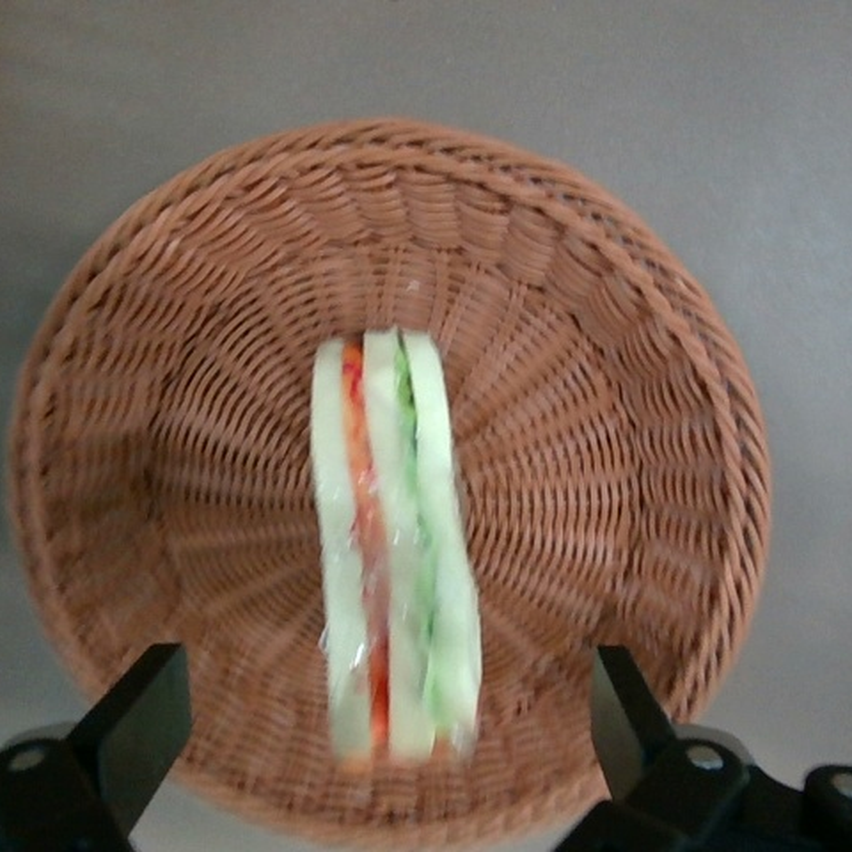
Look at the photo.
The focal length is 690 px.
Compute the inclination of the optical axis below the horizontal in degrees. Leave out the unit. 77
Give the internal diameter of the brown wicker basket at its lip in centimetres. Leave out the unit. 27.2
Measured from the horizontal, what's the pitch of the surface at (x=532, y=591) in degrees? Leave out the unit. 3
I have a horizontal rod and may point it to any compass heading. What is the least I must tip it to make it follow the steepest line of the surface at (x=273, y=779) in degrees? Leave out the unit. 58
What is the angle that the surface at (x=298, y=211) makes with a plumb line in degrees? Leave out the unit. 29
